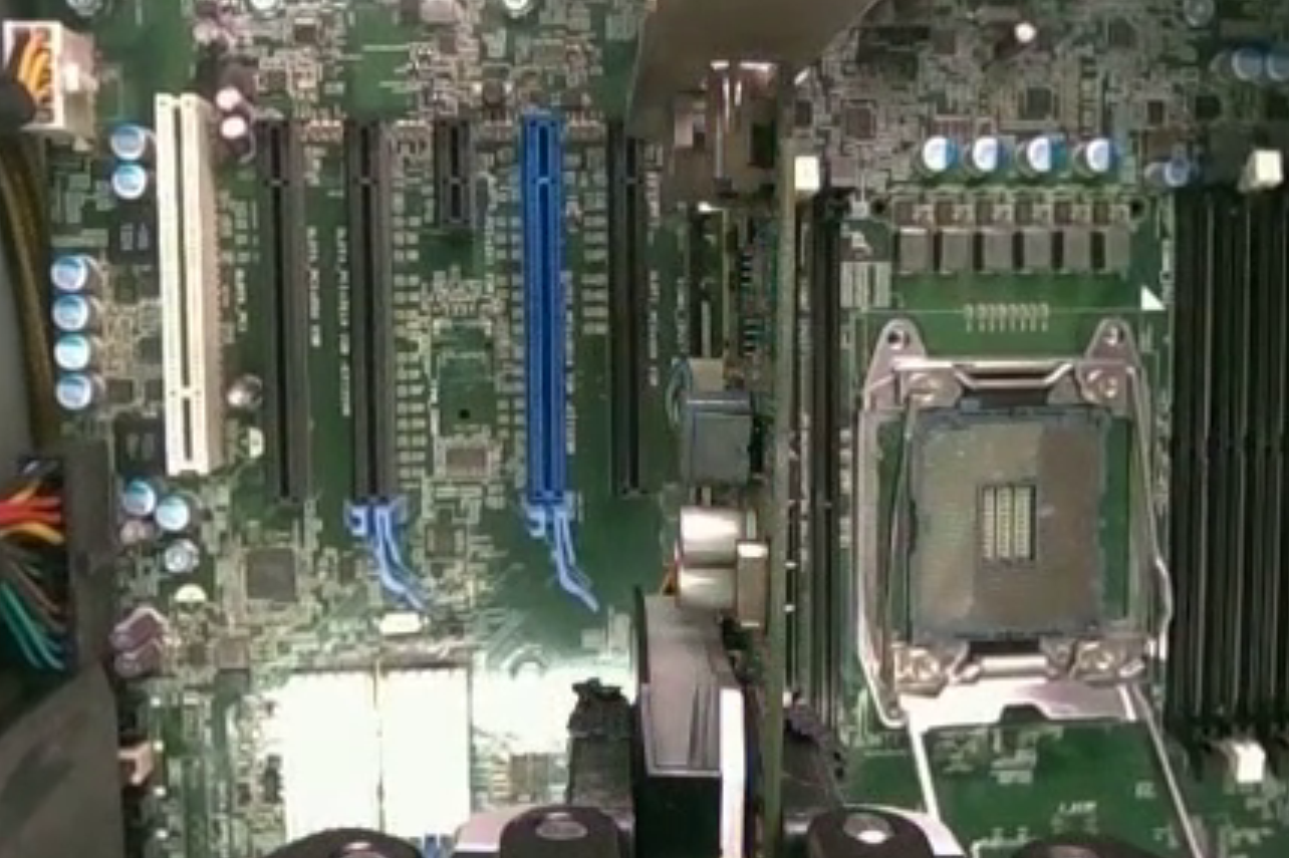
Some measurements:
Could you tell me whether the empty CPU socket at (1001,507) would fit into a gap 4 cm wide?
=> No
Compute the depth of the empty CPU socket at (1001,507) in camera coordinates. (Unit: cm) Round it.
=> Somewhere near 30 cm.
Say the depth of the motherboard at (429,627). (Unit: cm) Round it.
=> Approximately 29 cm.
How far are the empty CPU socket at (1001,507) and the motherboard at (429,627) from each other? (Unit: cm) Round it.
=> About 15 cm apart.
